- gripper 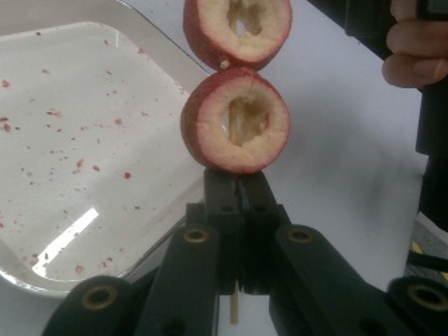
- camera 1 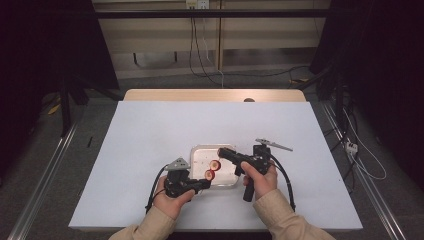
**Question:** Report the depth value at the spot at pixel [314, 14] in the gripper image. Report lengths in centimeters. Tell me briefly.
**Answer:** 42.2 centimeters, roughly.

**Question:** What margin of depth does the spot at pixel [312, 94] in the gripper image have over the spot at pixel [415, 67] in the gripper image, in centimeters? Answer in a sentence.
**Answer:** I'd say 14.5 centimeters.

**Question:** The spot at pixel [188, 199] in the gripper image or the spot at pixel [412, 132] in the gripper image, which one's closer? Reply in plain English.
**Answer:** The spot at pixel [188, 199] in the gripper image, by the look of it.

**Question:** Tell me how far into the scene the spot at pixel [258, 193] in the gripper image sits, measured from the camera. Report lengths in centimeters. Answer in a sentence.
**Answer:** The depth is 8.7 centimeters.

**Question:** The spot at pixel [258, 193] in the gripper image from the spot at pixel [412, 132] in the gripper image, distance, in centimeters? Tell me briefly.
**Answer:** About 32.8 centimeters.

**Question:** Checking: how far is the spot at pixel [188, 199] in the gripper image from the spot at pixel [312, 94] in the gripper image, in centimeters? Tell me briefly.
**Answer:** Straight line: 18.7 centimeters.

